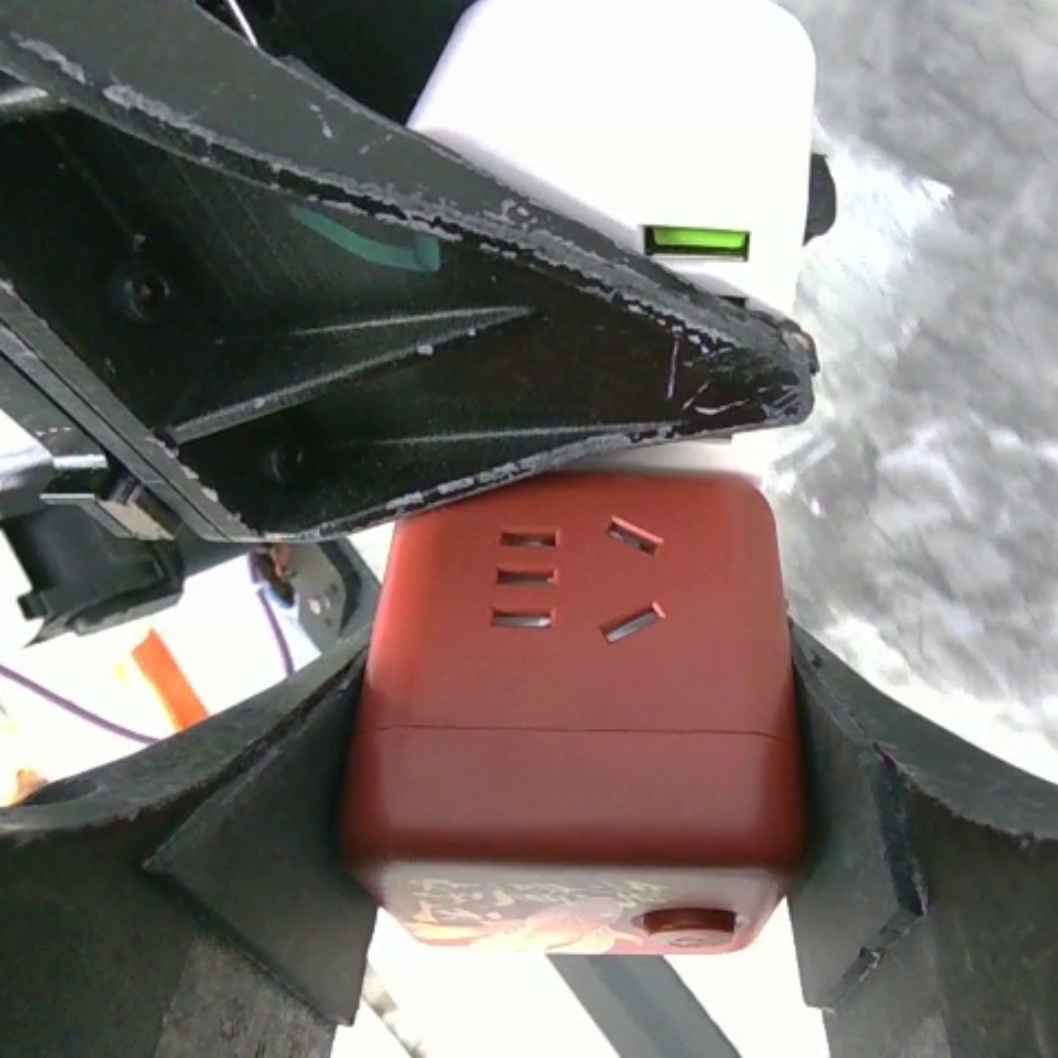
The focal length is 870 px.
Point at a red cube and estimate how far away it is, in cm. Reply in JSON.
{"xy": [574, 776], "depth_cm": 10.0}
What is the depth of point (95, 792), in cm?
7.5
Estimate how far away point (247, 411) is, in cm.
10.6
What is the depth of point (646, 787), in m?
0.099
